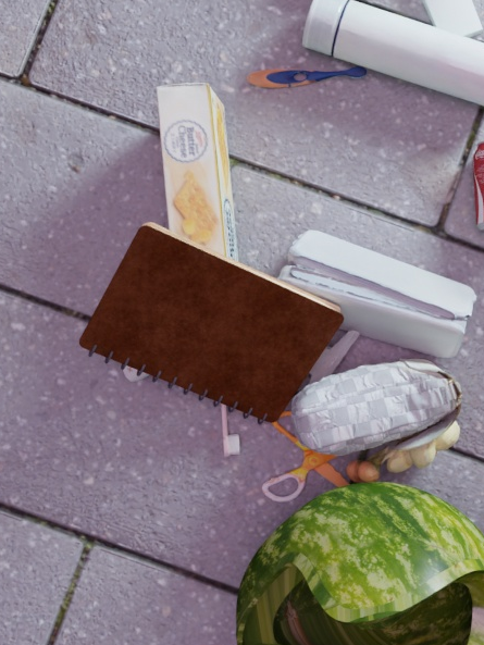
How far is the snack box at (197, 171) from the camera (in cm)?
106.5
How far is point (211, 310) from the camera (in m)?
1.012
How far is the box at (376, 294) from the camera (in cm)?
107.3
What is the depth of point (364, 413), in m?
0.987
